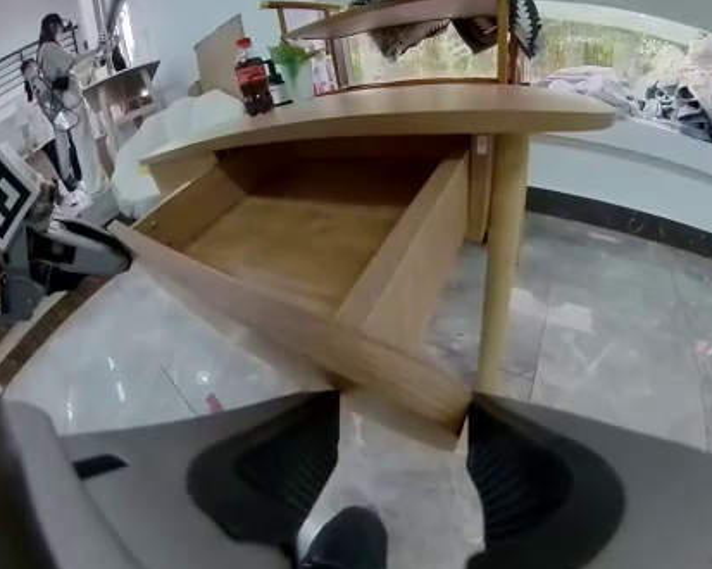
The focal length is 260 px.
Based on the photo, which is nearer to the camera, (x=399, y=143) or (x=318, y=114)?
(x=318, y=114)

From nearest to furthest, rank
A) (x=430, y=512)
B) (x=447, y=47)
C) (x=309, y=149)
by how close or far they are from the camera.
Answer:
(x=430, y=512)
(x=309, y=149)
(x=447, y=47)

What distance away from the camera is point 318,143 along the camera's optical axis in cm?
41.4

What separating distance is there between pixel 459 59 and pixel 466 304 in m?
1.335

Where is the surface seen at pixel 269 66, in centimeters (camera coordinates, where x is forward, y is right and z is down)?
(61.7, -27.2, -61.6)

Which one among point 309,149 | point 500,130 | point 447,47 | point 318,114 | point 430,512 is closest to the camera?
point 500,130

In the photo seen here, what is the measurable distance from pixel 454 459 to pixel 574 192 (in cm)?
90.7

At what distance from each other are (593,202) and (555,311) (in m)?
0.509

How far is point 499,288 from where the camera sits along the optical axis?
29.6cm

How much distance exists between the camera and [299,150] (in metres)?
0.445

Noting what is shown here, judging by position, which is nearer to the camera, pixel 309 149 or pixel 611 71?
pixel 309 149

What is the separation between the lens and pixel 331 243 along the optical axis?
260 mm

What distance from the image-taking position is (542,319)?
1.656ft

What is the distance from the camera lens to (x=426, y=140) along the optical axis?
12.08 inches

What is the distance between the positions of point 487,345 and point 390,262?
0.307 metres

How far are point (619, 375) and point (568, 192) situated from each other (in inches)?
25.69

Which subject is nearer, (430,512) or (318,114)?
(318,114)

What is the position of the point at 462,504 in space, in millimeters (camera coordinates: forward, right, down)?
(314, 148, 341)

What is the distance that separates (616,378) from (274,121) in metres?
0.716

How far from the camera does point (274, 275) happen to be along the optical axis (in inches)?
9.85

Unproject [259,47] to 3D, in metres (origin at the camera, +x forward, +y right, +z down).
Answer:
(1.041, -0.543, -1.182)

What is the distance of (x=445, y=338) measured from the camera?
54.0 cm

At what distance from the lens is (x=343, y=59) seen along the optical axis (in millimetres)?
1157
